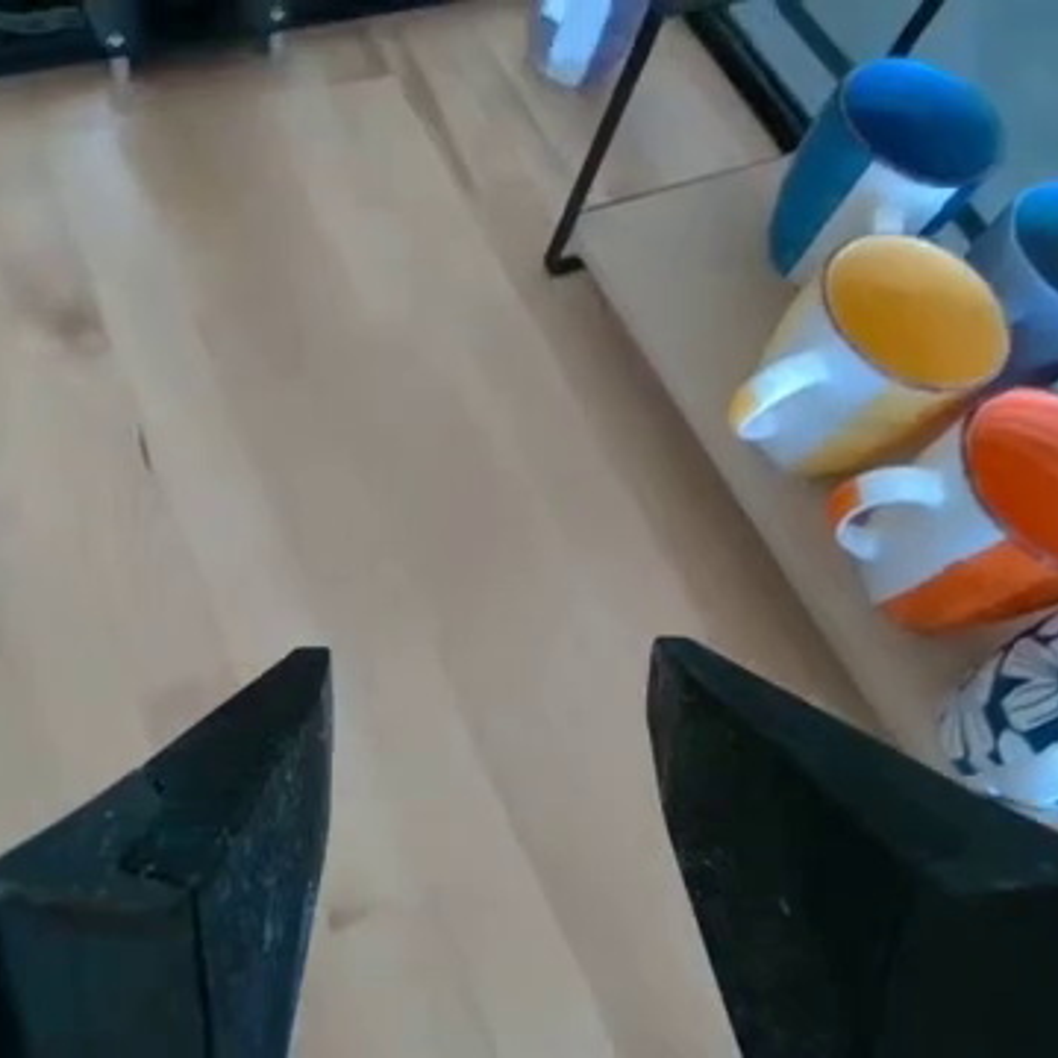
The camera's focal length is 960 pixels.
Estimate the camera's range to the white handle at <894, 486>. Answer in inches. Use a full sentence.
The white handle at <894, 486> appears at a camera distance of 15.6 in.
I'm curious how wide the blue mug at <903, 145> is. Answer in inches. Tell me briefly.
In reality, the blue mug at <903, 145> is 3.1 in wide.
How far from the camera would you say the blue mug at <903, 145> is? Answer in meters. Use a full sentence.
The blue mug at <903, 145> appears at a camera distance of 0.489 m.
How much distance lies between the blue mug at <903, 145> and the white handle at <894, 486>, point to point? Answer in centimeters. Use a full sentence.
The direct distance between the blue mug at <903, 145> and the white handle at <894, 486> works out to 21.0 cm.
